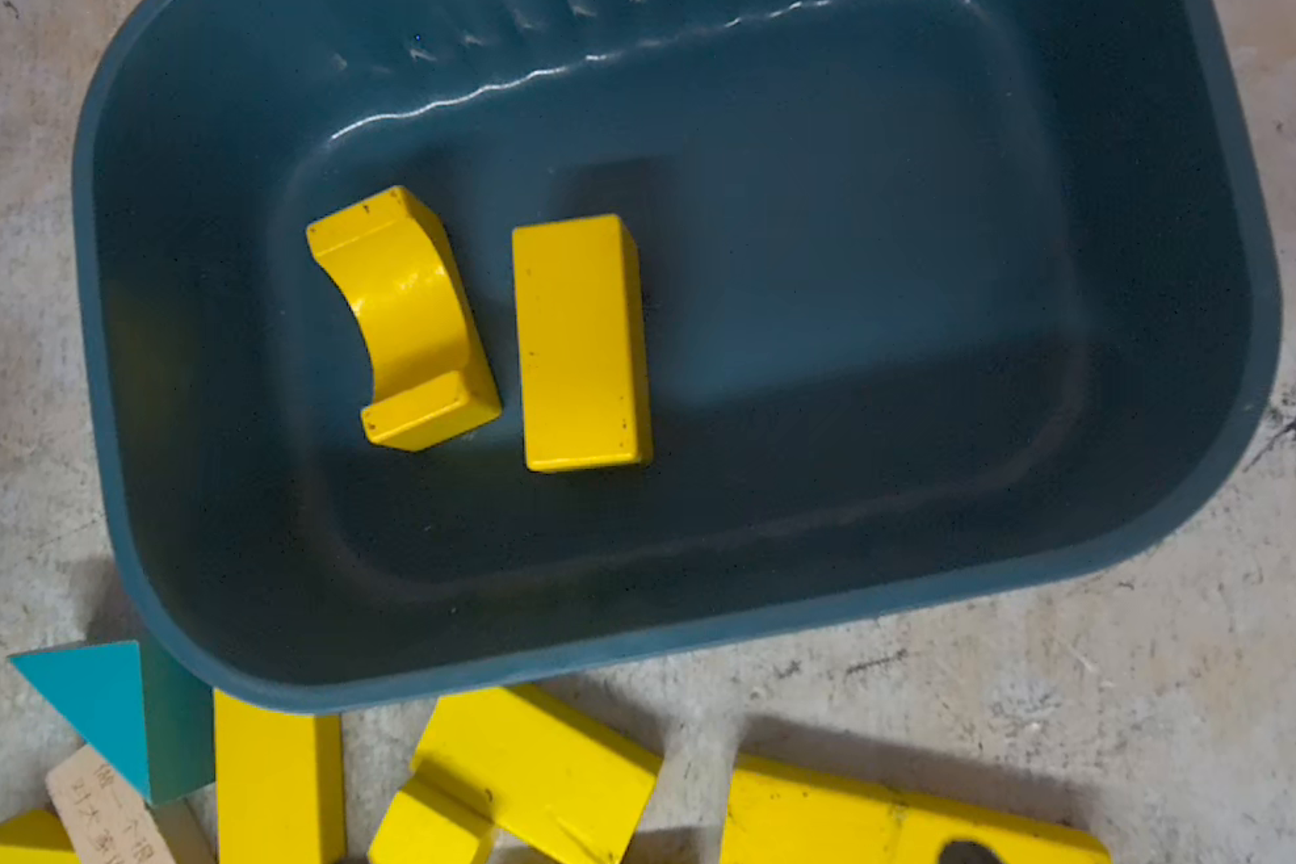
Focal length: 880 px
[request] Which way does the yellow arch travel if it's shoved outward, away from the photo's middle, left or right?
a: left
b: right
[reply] a: left
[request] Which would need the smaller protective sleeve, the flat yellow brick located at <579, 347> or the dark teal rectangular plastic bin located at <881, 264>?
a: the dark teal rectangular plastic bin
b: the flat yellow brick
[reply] b: the flat yellow brick
